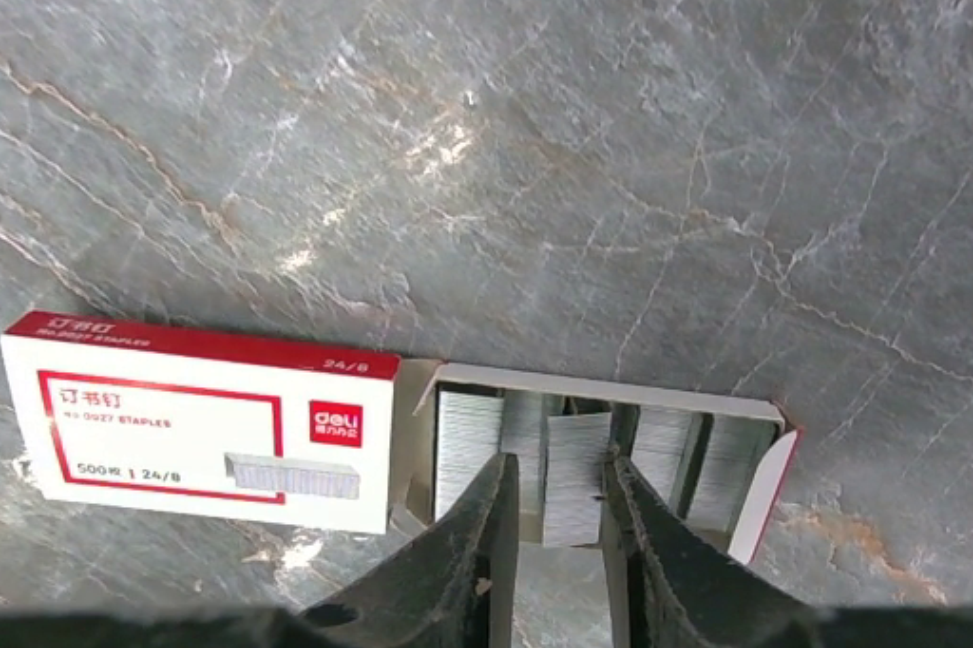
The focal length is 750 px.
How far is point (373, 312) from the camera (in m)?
0.142
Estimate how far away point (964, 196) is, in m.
0.126
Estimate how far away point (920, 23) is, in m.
0.111
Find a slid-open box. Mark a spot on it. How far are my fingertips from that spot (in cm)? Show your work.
Where the fingertips would meet: at (557, 472), depth ~ 14.9 cm
Slid-open box: at (143, 417), depth ~ 14.0 cm
Forward = object depth - fingertip depth = 14.0 - 14.9 = -0.9 cm
Right of the fingertips ~ -7.8 cm
Down from the fingertips ~ -1.1 cm
Distance = sqrt(forward**2 + right**2 + down**2) = sqrt((-0.9)**2 + (-7.8)**2 + (-1.1)**2) = 7.9 cm
